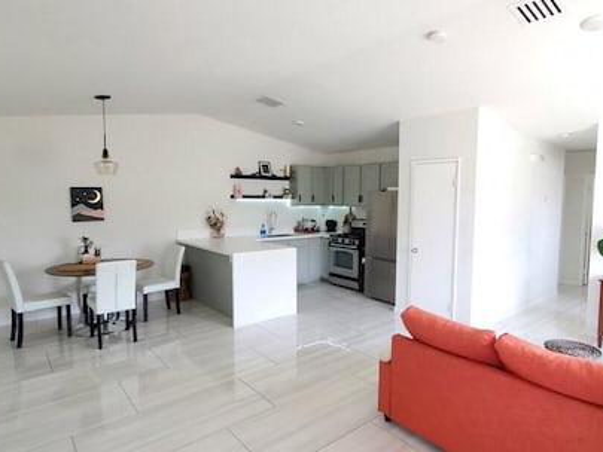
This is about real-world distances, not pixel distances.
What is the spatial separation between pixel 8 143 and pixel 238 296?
10.6 ft

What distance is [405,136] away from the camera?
4.87m

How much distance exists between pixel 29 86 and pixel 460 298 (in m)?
4.62

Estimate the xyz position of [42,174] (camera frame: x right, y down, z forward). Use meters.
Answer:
(-3.13, -0.63, 5.31)

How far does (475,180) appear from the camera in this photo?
13.6ft

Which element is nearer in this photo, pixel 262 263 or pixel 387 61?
pixel 387 61

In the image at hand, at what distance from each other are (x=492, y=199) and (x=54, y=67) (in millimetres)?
4245

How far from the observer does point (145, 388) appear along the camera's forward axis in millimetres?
3366

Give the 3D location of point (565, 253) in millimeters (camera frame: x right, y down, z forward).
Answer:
(4674, 487, 6821)

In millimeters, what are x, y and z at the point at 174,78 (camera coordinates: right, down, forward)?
(-1132, -1348, 3841)

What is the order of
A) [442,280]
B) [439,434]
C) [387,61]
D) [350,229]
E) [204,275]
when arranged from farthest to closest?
[350,229] > [204,275] > [442,280] > [387,61] > [439,434]

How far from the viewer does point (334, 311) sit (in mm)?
5372

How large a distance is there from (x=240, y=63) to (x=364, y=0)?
4.62ft

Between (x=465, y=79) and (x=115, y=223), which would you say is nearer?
(x=465, y=79)

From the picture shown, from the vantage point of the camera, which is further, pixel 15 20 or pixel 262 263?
pixel 262 263

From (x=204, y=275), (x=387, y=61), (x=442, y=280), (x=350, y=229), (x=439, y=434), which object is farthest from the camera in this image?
(x=350, y=229)

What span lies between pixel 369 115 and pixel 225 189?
273 centimetres

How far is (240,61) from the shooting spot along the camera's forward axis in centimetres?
343

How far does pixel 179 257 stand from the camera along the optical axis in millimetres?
5218

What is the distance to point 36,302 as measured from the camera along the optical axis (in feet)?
14.5

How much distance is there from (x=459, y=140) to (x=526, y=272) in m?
2.29

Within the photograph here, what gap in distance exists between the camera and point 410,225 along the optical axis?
4.90m

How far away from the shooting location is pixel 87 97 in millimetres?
4388
